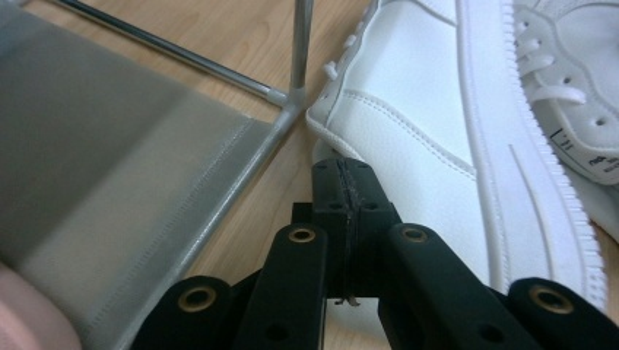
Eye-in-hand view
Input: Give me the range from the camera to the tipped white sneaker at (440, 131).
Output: It's about 134 mm away.
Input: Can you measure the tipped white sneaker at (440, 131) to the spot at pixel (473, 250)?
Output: They're about 50 mm apart.
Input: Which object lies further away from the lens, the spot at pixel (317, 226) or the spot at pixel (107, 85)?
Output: Probably the spot at pixel (107, 85).
